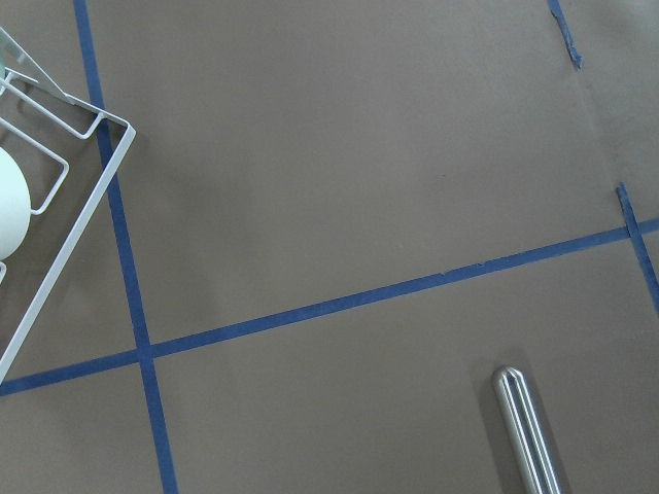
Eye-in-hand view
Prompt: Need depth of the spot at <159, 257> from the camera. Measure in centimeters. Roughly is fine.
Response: 37 centimeters

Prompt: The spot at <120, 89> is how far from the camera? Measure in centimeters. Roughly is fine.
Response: 39 centimeters

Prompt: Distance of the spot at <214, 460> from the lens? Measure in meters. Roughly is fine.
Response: 0.34 meters

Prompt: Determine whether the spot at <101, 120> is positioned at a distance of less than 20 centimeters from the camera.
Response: No

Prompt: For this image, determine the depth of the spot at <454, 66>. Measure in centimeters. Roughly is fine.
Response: 41 centimeters

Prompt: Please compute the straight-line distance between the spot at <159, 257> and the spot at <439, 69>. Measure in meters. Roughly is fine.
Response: 0.28 meters

